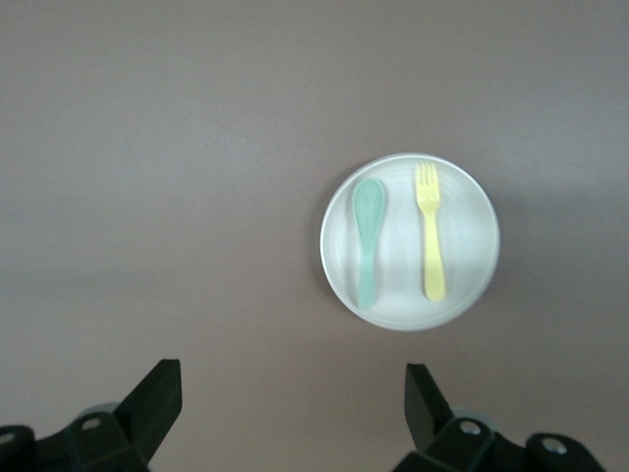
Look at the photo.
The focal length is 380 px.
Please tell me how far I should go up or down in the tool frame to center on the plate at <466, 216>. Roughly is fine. 6 cm up
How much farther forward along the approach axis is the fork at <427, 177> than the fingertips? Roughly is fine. 28 cm
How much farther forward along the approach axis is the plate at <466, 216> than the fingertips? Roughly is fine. 28 cm
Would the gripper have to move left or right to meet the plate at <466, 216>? right
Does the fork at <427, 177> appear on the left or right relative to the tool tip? right
